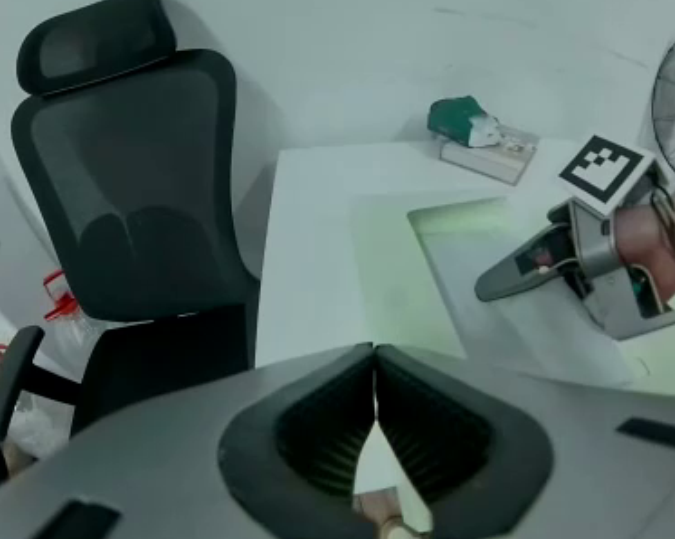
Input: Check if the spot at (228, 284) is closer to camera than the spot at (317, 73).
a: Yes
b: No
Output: b
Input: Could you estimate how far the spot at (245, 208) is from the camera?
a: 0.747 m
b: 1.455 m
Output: a
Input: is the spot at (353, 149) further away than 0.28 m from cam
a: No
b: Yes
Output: b
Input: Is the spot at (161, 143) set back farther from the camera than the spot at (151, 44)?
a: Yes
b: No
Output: a
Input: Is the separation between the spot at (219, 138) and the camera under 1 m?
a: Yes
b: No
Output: a
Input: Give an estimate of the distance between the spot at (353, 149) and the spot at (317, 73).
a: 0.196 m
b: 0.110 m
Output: a
